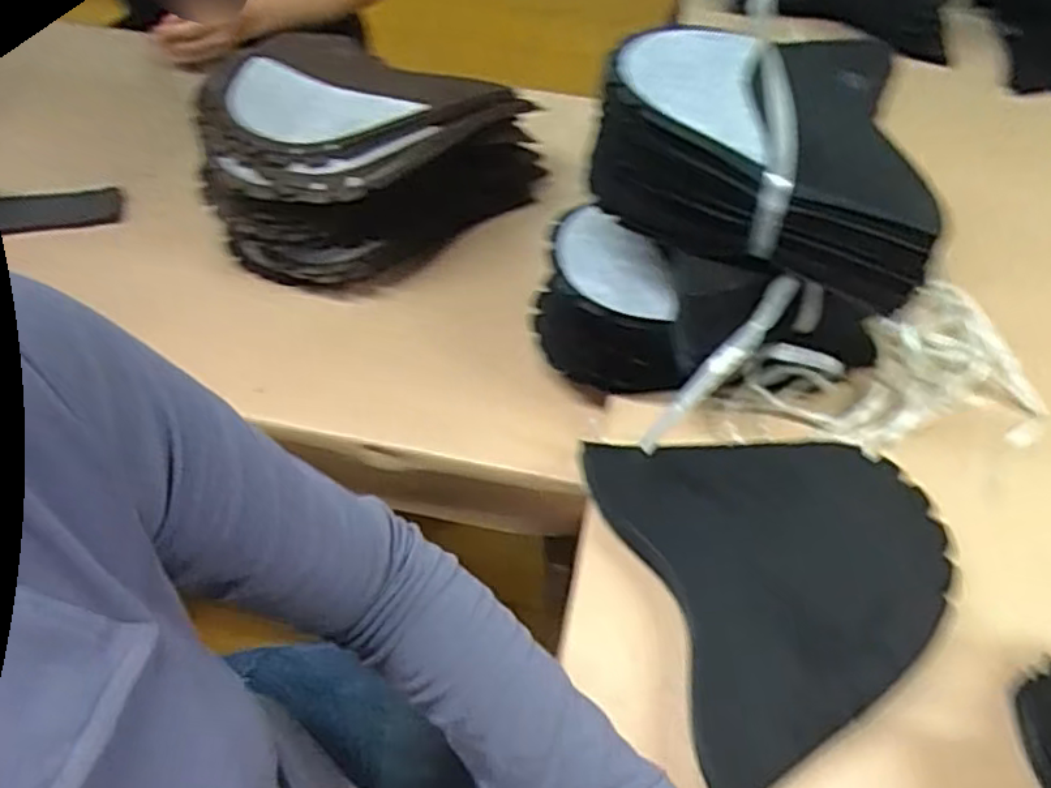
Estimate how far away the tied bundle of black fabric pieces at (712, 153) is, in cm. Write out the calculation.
Opposite edges: (589, 189), (930, 189)
Real size: about 24.8 cm
Size in pixels = 930 - 589 = 341 px
Focal length: about 800 px
Distance from the camera = focal length * real size / size in pixels = 800 * 24.8 / 341 = 58.2 cm
